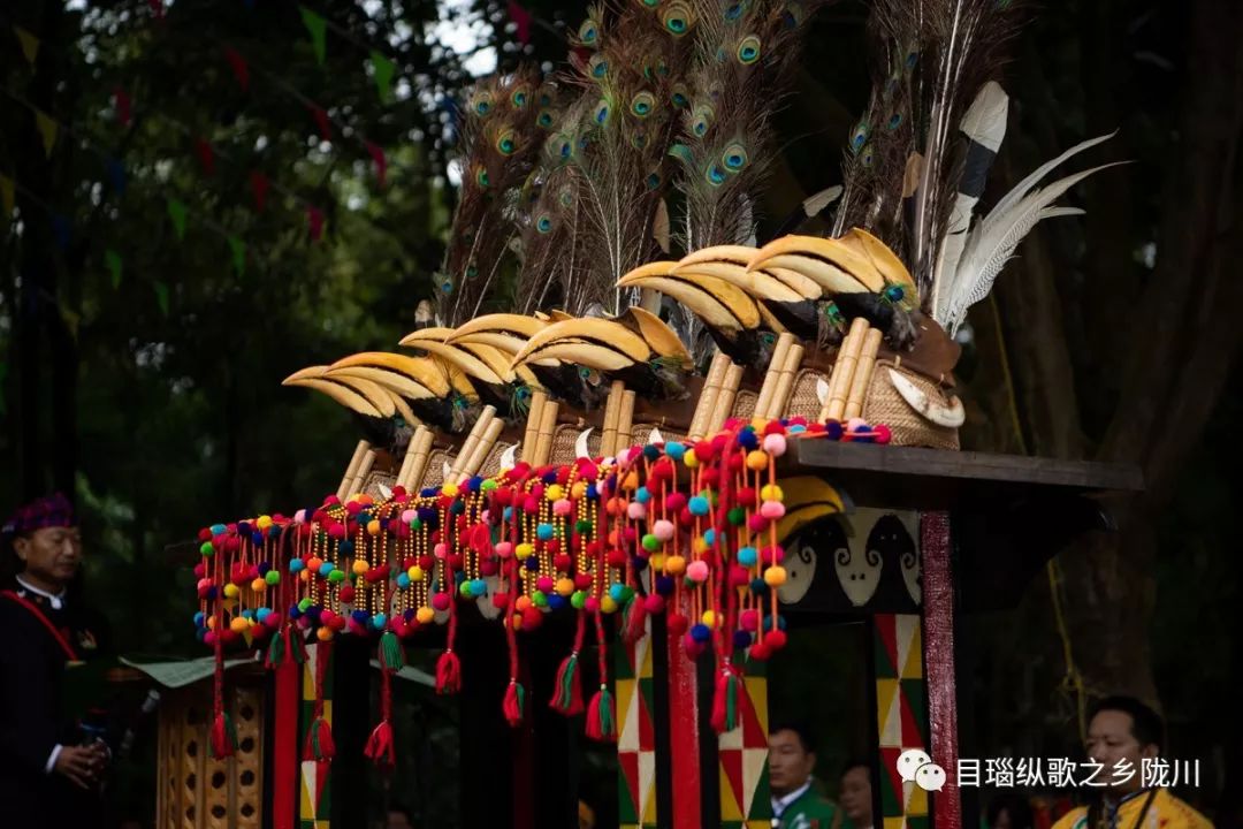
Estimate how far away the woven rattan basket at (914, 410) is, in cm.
516.0
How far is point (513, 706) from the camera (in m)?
5.50
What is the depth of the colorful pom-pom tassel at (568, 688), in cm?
530.5
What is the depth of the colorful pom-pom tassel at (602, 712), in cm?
526.6
